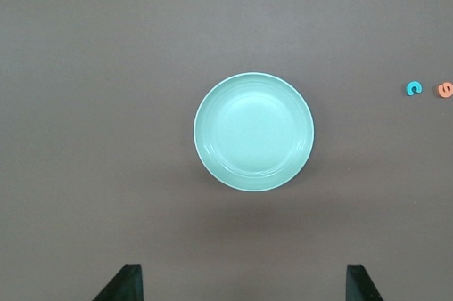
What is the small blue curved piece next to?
It is next to a small orange piece.

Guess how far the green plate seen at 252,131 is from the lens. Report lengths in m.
0.585

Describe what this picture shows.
A pale turquoise plate sits on a plain grey-brown surface, with a small blue piece and a small orange piece off to the right and two dark gripper tips at the bottom edge.

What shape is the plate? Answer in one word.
Round

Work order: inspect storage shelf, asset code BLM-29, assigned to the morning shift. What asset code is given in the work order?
The asset code is BLM-29.

